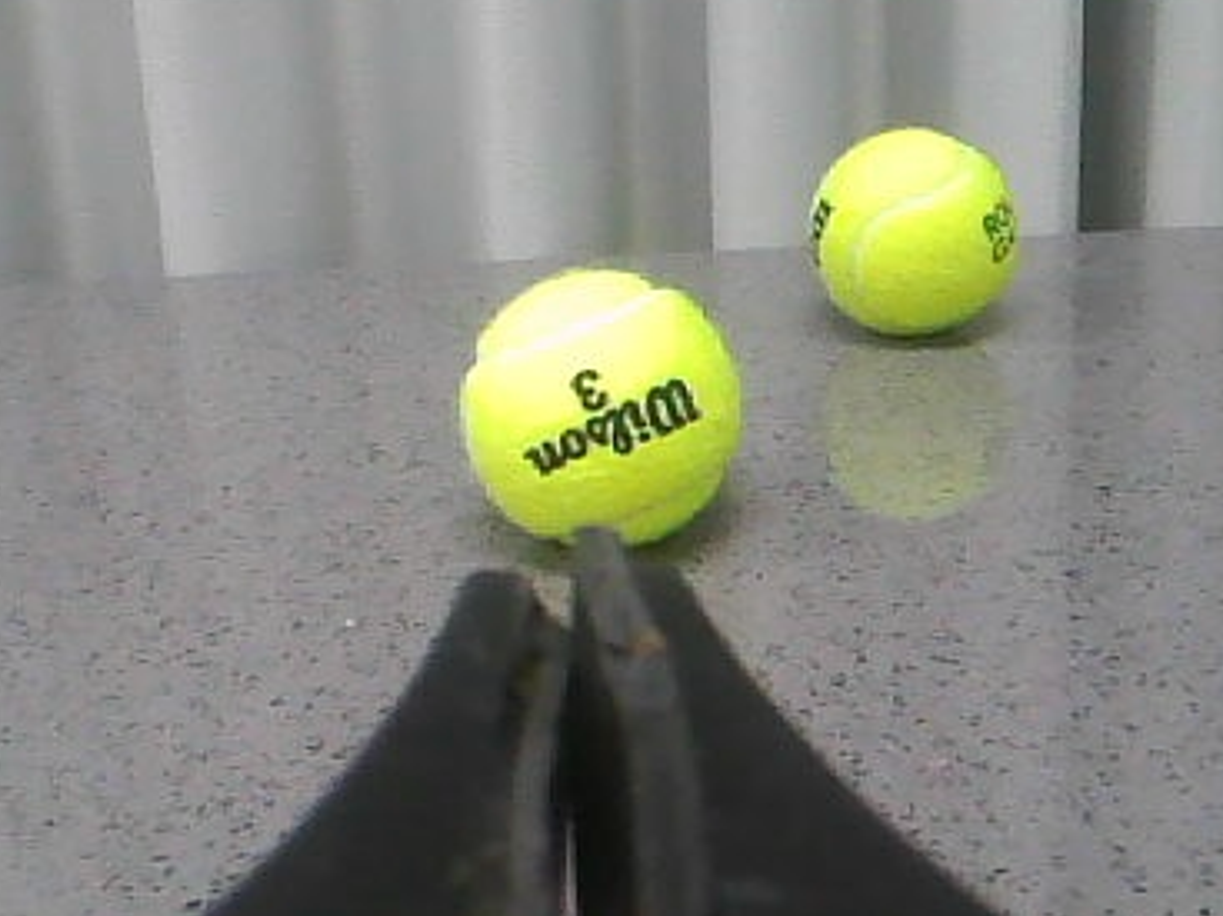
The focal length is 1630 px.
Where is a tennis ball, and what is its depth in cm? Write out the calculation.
Pixel: (601, 401)
Endpoints: (461, 406), (741, 406)
Apparent span = 741 - 461 = 280 px
Physical span: about 6.7 cm
Depth = focal length * physical span / apparent span = 1630 * 6.7 / 280 = 39.0 cm
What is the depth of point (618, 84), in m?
0.671
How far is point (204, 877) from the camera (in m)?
0.286
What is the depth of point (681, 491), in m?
0.383
